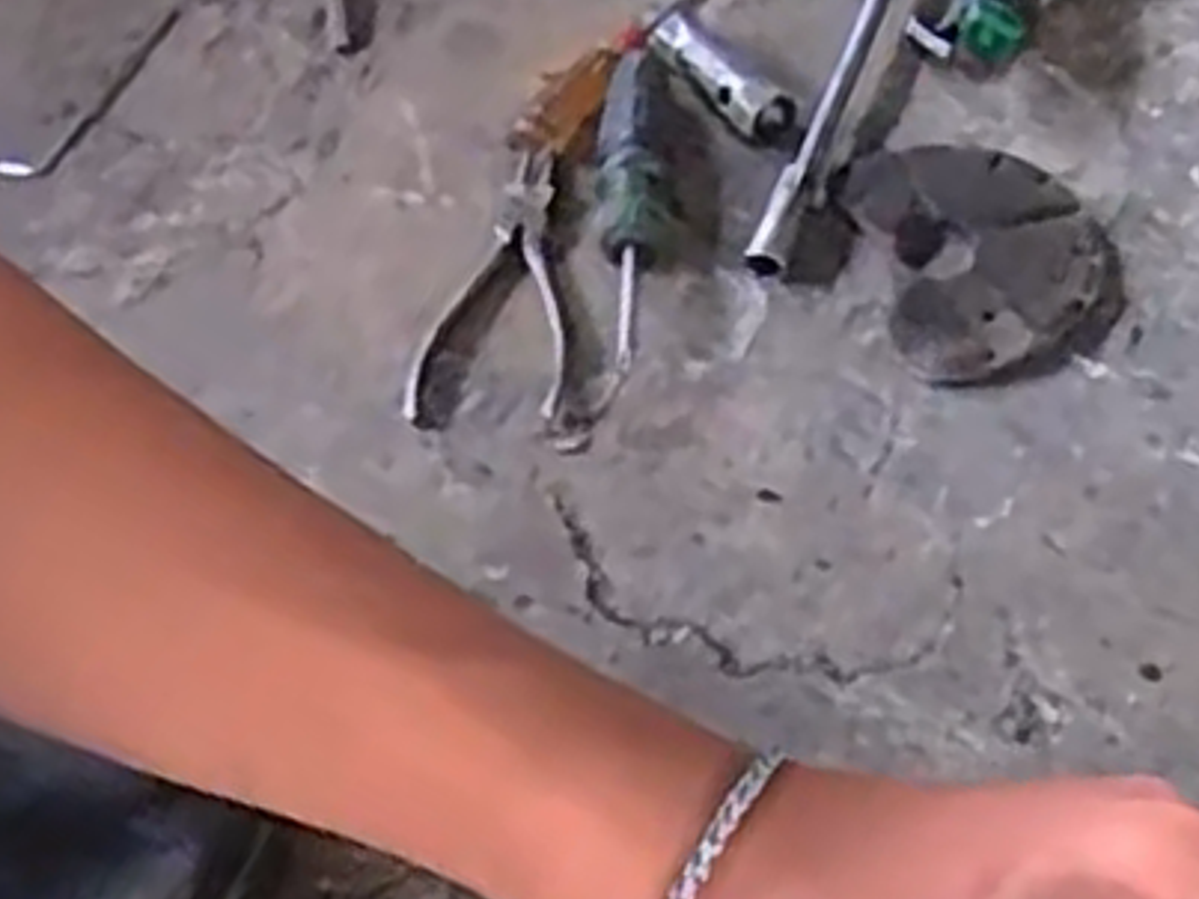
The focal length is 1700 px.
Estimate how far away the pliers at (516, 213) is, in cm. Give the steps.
Opposite edges: (620, 31), (551, 436)
Real size parallel to the image plane ≈ 15.6 cm
Apparent size = sqrt((620 - 551)^2 + (436 - 31)^2) = 411 px
Depth = focal length * real size / apparent size = 1700 * 15.6 / 411 = 64.5 cm
